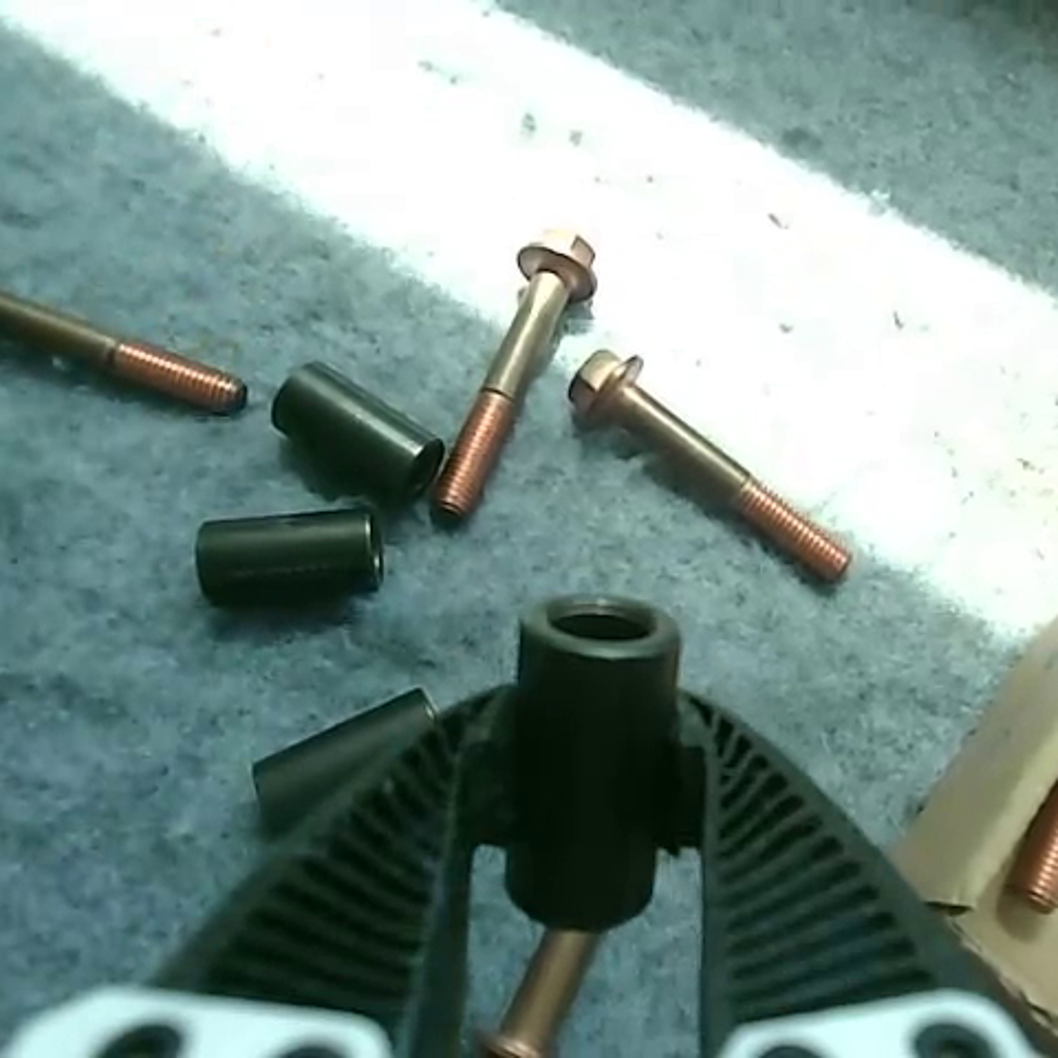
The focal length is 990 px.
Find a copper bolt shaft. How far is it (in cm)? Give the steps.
Pixel: (605, 391)
Endpoints: (581, 370), (831, 535)
Apparent size = √((831 − 581)² + (535 − 370)²) = 300 px
Real size ≈ 6.7 cm
Depth = focal length × real size / apparent size = 990 × 6.7 / 300 = 22.1 cm
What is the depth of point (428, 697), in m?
0.196
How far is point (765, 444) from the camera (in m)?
0.239
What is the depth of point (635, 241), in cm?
25.8
